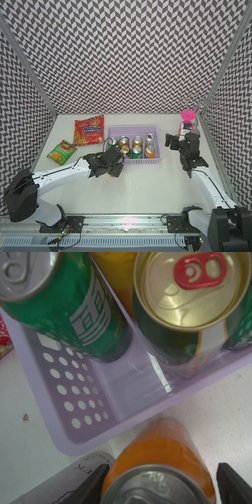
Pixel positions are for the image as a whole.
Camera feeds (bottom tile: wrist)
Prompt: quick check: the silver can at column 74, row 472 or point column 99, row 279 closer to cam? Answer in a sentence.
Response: From the camera's viewpoint, the closer of the silver can at column 74, row 472 and point column 99, row 279 is point column 99, row 279.

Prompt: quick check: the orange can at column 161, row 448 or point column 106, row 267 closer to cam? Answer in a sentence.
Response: From the camera's viewpoint, the closer of the orange can at column 161, row 448 and point column 106, row 267 is the orange can at column 161, row 448.

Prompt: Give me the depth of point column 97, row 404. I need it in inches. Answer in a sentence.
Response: Point column 97, row 404 has a depth from the camera of 6.5in.

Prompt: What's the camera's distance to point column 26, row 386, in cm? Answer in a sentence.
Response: Point column 26, row 386 sits 23.8cm from the camera.

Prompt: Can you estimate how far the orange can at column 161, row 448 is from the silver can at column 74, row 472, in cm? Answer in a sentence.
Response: As the crow flies, the silver can at column 74, row 472 to the orange can at column 161, row 448 is 11.2cm.

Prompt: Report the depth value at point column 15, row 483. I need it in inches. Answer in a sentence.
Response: The estimated depth of point column 15, row 483 from the camera is 8.9in.

